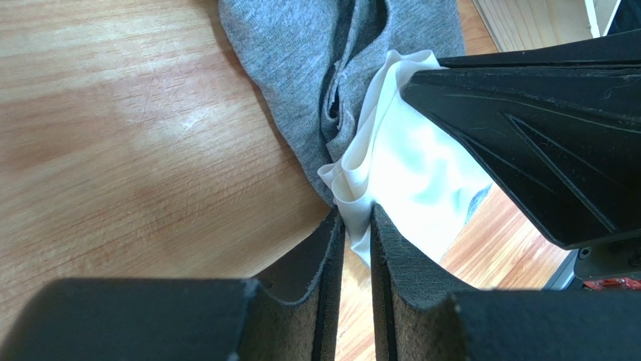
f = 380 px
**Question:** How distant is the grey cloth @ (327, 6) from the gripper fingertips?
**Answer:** About 3.0 in.

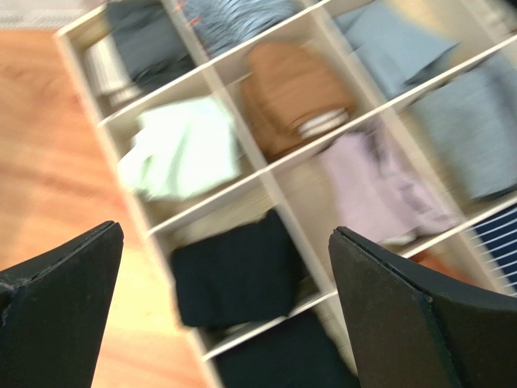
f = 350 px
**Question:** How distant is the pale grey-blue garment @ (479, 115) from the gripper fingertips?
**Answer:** About 9.8 in.

